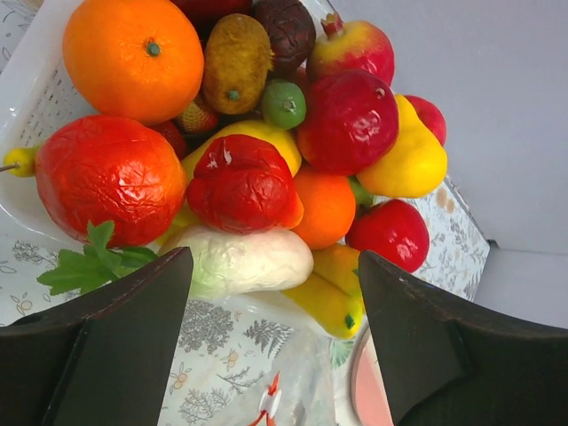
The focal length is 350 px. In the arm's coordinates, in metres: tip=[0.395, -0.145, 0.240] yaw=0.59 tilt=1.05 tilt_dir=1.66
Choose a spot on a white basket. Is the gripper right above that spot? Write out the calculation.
White basket: pixel (31, 106)
Where the gripper would land: (198, 245)
Gap right in the picture ≈ -0.077 m
Gap up in the picture ≈ 0.078 m
Picture right, in the arm's axes = (cos(yaw), sin(yaw)) = (cos(0.59), sin(0.59)) = (0.831, 0.556)
Picture up, in the arm's axes = (-sin(yaw), cos(yaw)) = (-0.556, 0.831)
Move = gap right × picture right + gap up × picture up = -0.077 × (0.831, 0.556) + 0.078 × (-0.556, 0.831) = (-0.107, 0.022) m
New position = tip + move = (0.395, -0.145) + (-0.107, 0.022) = (0.288, -0.123) m
Distance to move = √((-0.107)² + 0.022²) = 0.109 m
Lined up (within 0.02 m)? 0.109 ≥ 0.02, so no
